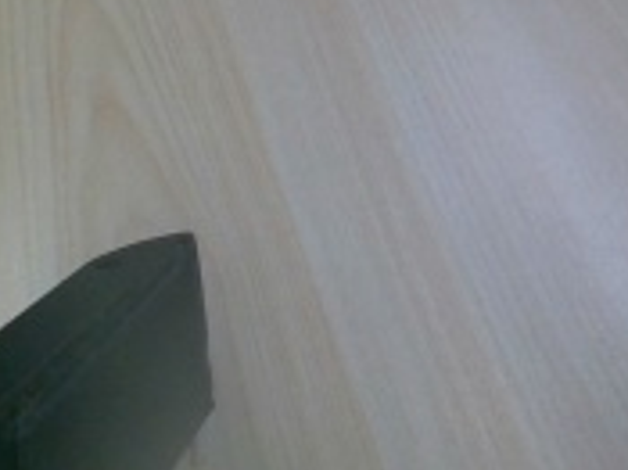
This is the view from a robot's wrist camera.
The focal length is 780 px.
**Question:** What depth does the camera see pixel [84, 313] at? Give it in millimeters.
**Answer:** roughly 80 millimeters

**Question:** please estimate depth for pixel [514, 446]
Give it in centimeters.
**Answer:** roughly 15.1 centimeters

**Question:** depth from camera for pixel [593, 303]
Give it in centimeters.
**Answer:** roughly 15.7 centimeters

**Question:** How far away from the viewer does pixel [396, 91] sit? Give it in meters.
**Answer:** roughly 0.192 meters

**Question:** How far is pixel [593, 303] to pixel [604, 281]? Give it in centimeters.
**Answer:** roughly 0.5 centimeters

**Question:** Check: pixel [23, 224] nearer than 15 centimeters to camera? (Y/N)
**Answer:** N

